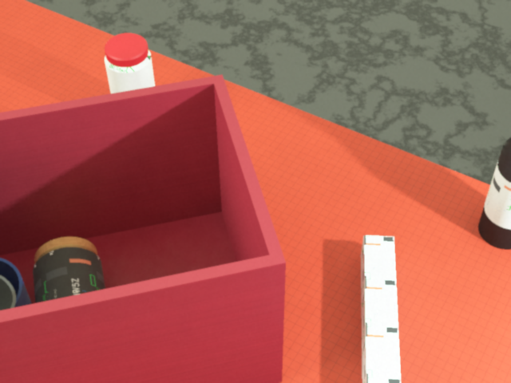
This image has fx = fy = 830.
Estimate how far from the lens pixel 432,165 is. In centimeters, please. Format: JSON Answer: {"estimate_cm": 110.6}
I want the one farther from the camera, pixel 392,171 or pixel 251,298. Format: JSON Answer: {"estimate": "pixel 392,171"}
Tell me the distance between the camera and pixel 196,231. In centimeters, please. Format: JSON Answer: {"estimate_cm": 103.2}
How much farther than pixel 140,78 is pixel 136,9 from the camera? In centimeters, please. Format: JSON Answer: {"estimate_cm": 180.1}
